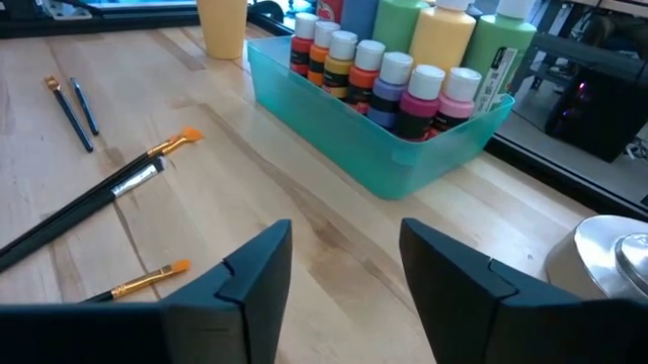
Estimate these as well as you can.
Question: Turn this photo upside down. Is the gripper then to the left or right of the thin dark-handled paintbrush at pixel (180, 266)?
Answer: left

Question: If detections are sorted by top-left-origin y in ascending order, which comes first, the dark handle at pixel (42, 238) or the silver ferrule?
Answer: the silver ferrule

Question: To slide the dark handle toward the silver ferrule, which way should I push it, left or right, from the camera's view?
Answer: right

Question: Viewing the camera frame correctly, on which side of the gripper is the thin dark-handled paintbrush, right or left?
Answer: left

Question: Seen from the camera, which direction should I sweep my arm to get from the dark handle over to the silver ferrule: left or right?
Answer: right

